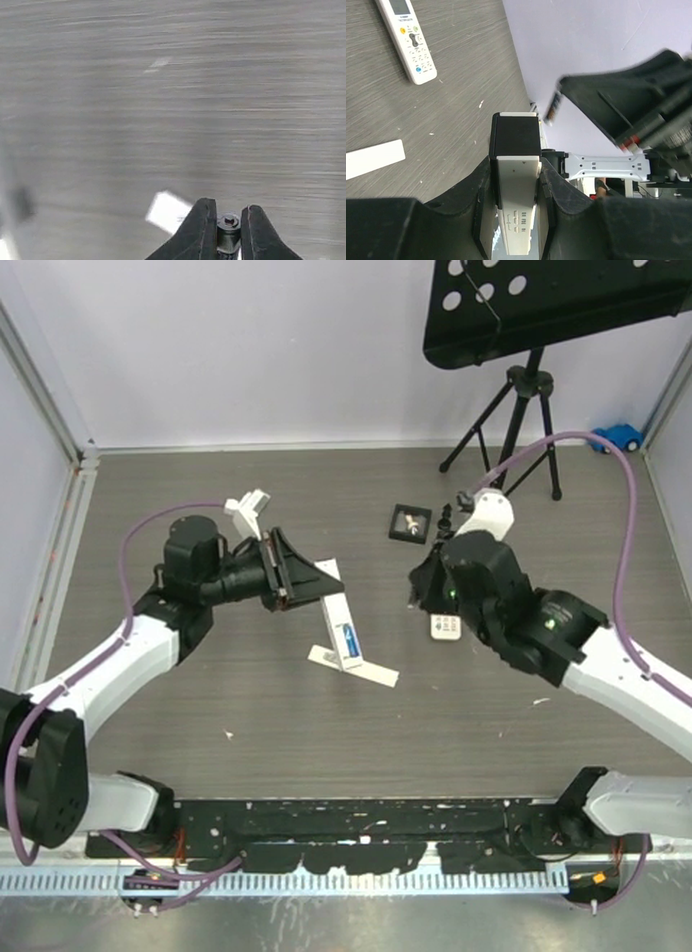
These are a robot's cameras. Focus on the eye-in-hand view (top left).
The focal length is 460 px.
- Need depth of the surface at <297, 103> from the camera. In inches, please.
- The camera is 15.0 inches from the surface at <297, 103>.
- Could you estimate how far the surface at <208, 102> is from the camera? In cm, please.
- Depth: 42.2 centimetres.
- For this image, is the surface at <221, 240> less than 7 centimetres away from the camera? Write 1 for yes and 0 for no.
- 0
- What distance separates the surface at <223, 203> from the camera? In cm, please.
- Roughly 39.5 centimetres from the viewpoint.
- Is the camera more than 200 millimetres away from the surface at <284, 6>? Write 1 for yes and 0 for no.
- 1
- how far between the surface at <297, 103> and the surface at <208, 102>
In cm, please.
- approx 8.3 centimetres
